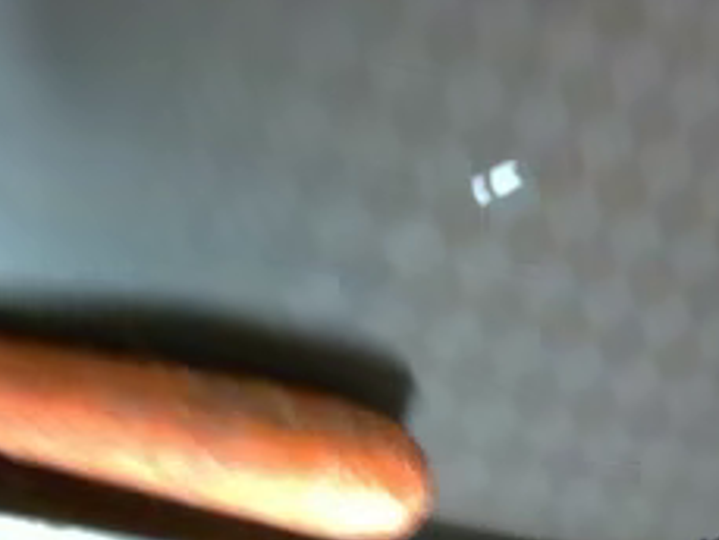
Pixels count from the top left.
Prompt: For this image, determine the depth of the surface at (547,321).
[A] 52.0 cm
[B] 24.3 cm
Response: [B] 24.3 cm

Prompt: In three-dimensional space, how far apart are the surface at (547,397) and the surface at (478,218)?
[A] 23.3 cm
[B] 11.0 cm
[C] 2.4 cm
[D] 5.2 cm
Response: [D] 5.2 cm

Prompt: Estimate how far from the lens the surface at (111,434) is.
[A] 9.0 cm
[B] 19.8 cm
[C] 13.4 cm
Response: [B] 19.8 cm

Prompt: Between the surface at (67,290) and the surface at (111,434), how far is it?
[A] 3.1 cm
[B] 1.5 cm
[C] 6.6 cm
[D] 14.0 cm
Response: [A] 3.1 cm

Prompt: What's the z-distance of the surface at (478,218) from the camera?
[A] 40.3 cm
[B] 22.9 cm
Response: [B] 22.9 cm

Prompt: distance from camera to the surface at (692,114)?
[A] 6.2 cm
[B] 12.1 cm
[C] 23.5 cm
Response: [C] 23.5 cm

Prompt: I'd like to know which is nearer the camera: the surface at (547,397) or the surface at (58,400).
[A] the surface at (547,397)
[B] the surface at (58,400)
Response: [B] the surface at (58,400)

